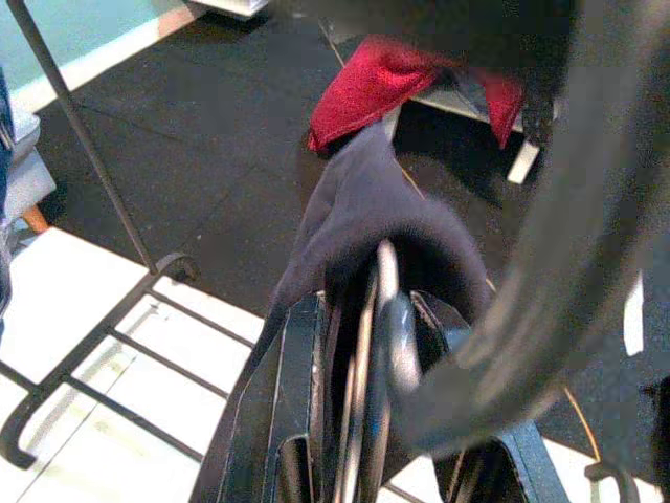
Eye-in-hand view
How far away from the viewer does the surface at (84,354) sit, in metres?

0.792 metres.

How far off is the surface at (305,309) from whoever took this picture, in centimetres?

8.9 centimetres.

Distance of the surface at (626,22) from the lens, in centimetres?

6.6 centimetres.

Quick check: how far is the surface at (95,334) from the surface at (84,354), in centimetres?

4.0 centimetres.

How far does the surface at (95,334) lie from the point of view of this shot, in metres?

0.812 metres.

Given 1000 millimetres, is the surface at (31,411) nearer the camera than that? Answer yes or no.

Yes.

